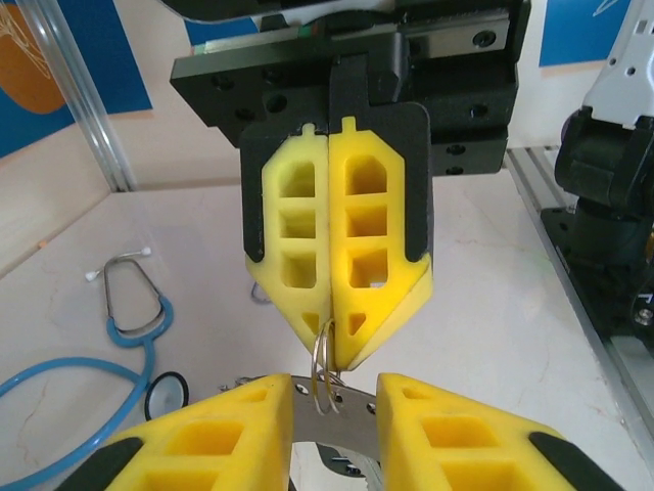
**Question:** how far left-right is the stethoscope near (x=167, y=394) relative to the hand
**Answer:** 13.6 cm left

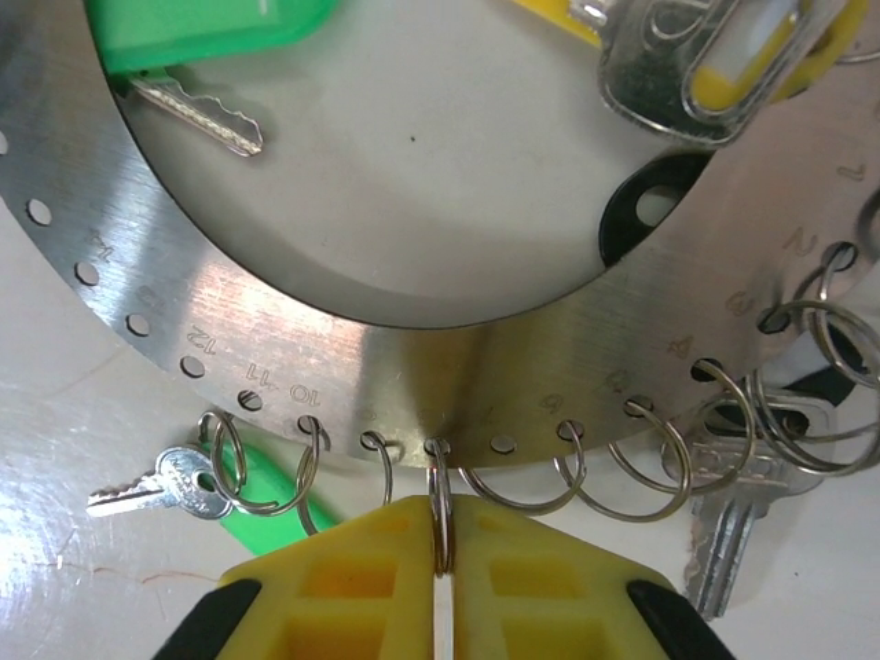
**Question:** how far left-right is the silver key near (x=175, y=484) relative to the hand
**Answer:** 5.7 cm left

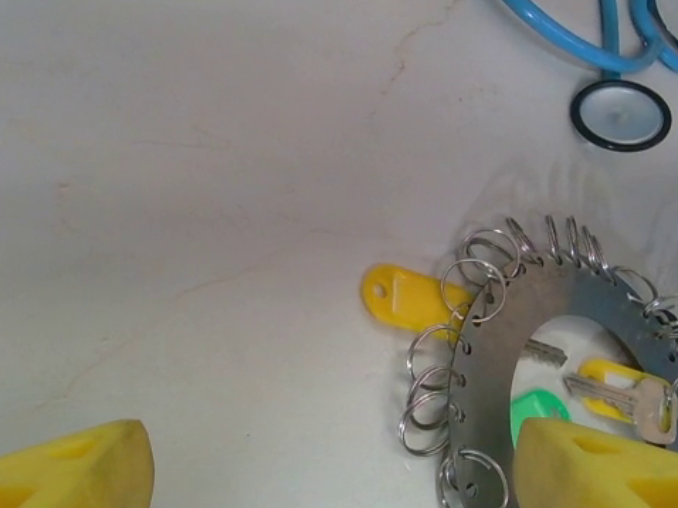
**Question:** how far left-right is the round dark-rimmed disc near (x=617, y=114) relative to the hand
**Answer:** 14.4 cm right

